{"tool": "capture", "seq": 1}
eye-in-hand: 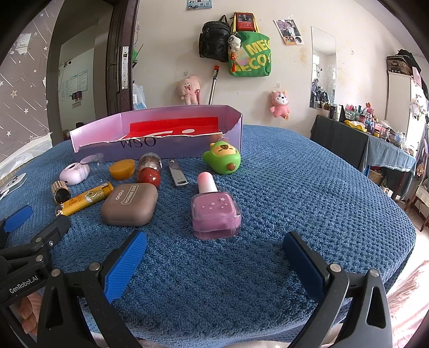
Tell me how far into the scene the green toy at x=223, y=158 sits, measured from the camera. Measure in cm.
about 18.8 cm

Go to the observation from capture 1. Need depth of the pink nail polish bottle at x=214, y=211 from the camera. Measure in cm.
about 11.3 cm

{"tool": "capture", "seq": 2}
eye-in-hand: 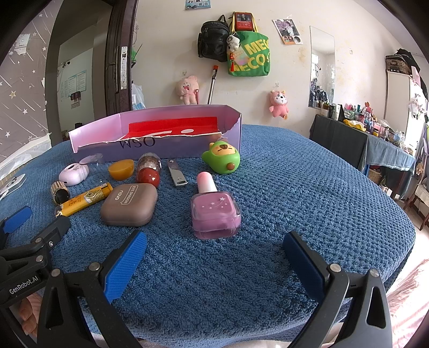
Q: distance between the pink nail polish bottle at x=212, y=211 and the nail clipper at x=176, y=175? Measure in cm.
about 8.7 cm

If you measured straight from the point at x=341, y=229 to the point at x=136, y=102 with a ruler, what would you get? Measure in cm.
about 107.0 cm

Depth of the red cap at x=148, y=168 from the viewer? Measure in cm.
about 16.5 cm

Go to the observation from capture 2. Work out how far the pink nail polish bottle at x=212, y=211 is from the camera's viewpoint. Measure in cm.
about 11.3 cm

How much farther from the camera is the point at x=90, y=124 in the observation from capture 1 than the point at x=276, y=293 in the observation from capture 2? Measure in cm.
18.8 cm

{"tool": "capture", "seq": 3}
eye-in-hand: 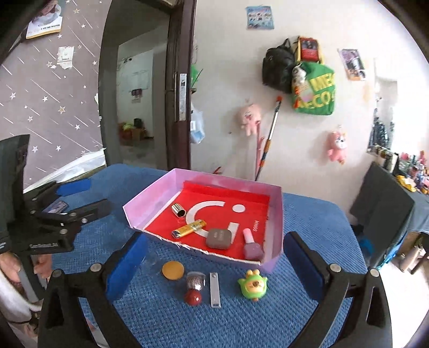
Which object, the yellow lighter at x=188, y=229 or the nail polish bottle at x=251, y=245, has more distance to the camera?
the yellow lighter

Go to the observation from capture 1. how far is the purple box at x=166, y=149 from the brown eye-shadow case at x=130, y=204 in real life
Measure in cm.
about 13.4 cm

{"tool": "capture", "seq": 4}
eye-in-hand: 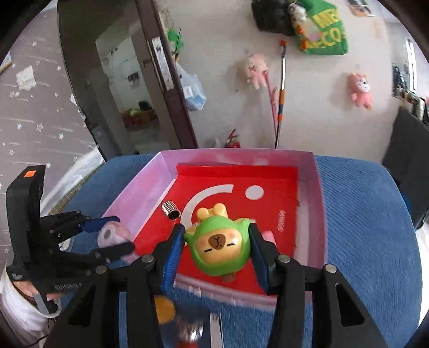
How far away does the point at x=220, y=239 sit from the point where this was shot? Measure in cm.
about 9.4 cm

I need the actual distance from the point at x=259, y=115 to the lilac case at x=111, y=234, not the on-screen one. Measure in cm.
about 119.0 cm

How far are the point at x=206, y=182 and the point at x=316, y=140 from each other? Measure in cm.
about 109.6 cm

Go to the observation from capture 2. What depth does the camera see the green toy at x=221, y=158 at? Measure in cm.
about 18.8 cm

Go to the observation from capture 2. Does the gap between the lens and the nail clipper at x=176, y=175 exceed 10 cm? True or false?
true

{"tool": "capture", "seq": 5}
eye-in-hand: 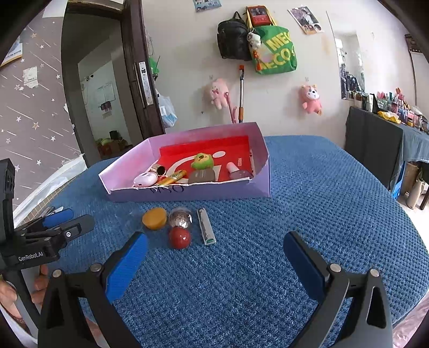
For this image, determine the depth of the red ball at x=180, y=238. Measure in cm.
about 17.7 cm

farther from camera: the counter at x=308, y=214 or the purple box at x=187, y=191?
the purple box

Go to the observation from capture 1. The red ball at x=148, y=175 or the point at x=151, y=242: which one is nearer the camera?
the point at x=151, y=242

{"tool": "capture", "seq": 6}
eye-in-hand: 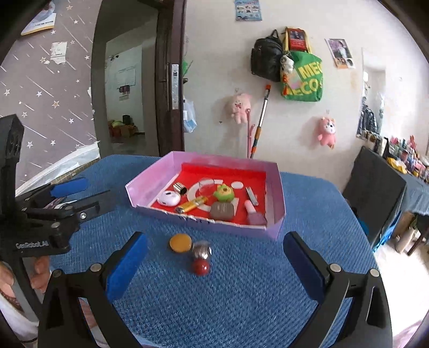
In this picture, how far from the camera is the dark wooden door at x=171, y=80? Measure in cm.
about 64.9 cm

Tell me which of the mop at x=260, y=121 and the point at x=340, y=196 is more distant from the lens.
the mop at x=260, y=121

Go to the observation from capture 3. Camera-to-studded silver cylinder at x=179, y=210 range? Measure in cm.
about 37.8 cm

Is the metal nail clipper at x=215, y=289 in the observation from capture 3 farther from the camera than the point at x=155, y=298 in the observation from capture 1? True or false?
true

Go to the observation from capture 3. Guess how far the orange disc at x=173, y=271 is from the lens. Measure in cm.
about 24.4 cm

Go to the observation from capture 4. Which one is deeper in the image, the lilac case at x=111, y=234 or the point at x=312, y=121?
the point at x=312, y=121

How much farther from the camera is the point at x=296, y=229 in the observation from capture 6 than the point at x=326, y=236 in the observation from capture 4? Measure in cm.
17.5 cm

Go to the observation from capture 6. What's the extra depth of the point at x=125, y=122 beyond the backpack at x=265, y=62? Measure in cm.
about 300.8 cm

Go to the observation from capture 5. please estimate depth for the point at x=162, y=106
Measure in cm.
about 88.3 cm

